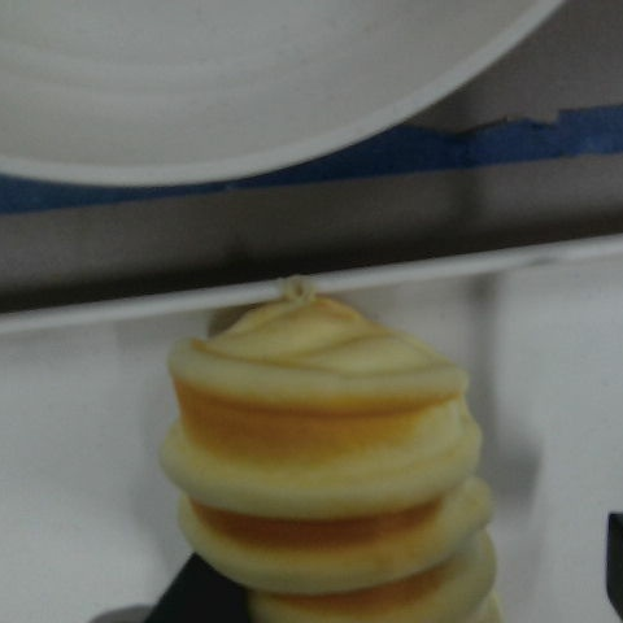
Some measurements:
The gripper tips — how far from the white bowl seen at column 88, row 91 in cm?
12.7 cm.
